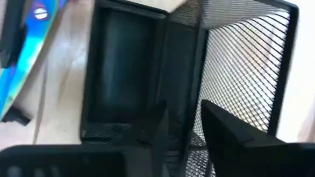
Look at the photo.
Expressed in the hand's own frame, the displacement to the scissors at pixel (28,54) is 11.5 centimeters to the left, 2.9 centimeters up and 2.9 centimeters forward.
